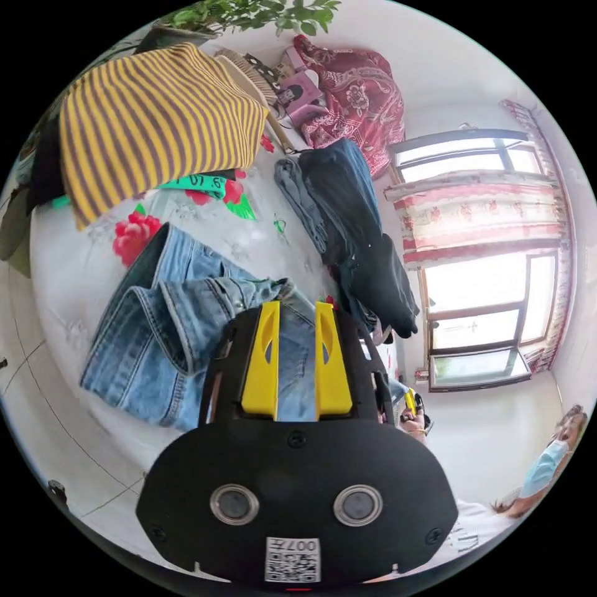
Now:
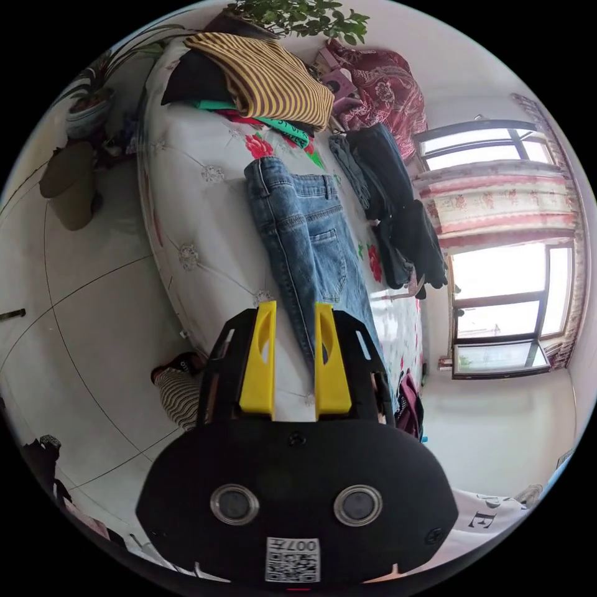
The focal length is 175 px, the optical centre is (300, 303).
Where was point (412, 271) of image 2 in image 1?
[376, 324]
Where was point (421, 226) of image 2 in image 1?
[389, 272]
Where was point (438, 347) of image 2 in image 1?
[414, 359]
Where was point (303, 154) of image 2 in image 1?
[219, 210]
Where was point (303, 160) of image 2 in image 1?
[216, 221]
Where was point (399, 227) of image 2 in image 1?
[362, 275]
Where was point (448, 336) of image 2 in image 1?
[424, 348]
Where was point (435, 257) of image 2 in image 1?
[403, 308]
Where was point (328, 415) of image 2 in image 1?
on the gripper
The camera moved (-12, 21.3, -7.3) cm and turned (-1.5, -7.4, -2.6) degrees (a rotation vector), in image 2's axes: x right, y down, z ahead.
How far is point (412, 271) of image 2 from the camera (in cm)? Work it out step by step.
Same point in image 1: (376, 324)
Lens distortion: too large to triangulate
Depth by eye ≈ 66.9 cm
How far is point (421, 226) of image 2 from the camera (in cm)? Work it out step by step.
Same point in image 1: (389, 272)
Lens distortion: too large to triangulate
Depth by eye ≈ 55.5 cm
